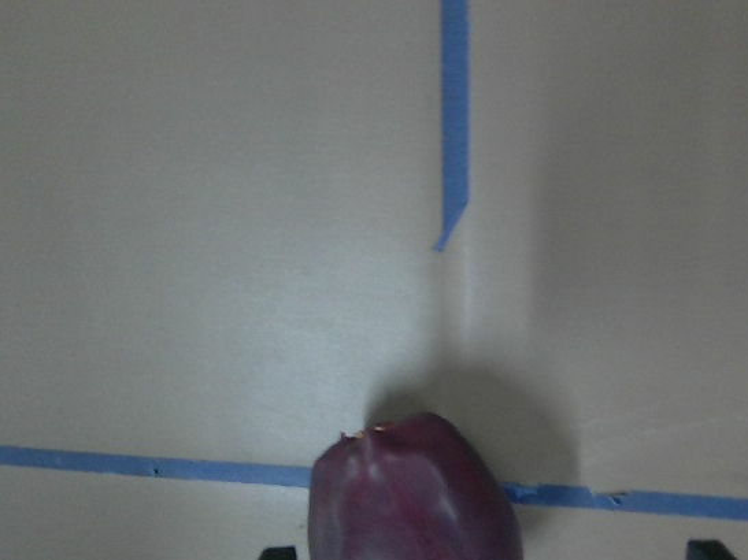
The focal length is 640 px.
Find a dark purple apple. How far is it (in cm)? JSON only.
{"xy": [413, 523], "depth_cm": 21.4}
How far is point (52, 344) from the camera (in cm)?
27.7
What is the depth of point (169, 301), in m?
0.263
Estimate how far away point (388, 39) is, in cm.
22.2
